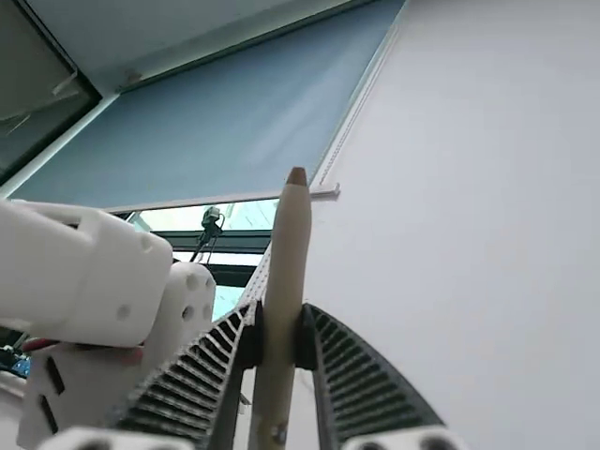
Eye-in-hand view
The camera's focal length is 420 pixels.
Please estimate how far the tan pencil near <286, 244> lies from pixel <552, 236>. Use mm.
It's about 593 mm.
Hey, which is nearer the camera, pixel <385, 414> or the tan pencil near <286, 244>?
Pixel <385, 414>, it seems.
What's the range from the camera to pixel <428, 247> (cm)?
It's about 68.3 cm away.
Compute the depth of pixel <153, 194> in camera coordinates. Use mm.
Roughly 1345 mm from the viewpoint.
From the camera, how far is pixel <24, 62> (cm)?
About 226.2 cm from the camera.
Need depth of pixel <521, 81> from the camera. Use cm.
Around 89.9 cm.
